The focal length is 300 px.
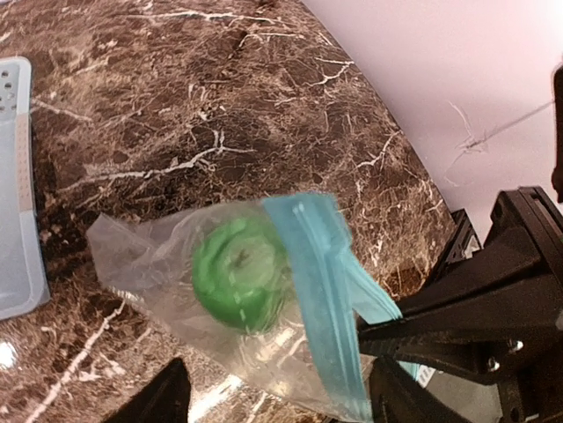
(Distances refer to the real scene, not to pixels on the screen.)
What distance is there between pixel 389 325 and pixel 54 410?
277 millimetres

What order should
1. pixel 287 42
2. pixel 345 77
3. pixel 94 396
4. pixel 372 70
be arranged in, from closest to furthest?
pixel 94 396 → pixel 287 42 → pixel 345 77 → pixel 372 70

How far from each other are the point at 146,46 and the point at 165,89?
0.081 metres

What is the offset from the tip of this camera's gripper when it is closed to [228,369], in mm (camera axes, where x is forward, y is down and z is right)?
(170, 97, -46)

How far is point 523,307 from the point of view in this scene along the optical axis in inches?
2.91

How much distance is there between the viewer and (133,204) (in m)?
0.273

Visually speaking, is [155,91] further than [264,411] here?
Yes

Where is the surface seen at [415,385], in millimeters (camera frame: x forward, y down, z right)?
(67, 47, 39)

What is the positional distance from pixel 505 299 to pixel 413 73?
60.4 centimetres

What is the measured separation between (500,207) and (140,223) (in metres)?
0.282

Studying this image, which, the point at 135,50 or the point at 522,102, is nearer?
the point at 135,50

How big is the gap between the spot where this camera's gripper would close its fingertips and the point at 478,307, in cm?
7.2

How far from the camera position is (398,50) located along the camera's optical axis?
1.765ft

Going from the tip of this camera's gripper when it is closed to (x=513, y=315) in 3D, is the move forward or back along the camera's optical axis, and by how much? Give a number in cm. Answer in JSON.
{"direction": "back", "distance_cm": 1.8}

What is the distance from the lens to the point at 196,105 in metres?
0.343

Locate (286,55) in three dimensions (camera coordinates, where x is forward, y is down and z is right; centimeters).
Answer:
(46.0, -26.2, 2.1)

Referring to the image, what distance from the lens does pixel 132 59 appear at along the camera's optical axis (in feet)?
1.043

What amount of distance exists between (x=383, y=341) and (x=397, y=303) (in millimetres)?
15

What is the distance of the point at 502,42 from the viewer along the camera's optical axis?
389 millimetres

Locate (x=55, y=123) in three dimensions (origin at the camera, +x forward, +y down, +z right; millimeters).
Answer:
(251, -93, -230)

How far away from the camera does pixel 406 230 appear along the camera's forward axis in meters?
0.465

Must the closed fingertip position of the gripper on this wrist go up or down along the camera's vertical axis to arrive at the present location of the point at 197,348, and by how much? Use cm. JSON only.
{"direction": "down", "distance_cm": 7.1}

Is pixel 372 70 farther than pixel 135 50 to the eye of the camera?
Yes

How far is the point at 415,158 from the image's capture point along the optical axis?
21.95 inches

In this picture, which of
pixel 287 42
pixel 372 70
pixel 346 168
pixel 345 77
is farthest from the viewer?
pixel 372 70

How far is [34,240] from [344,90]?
513 millimetres

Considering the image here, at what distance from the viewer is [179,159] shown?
0.312 m
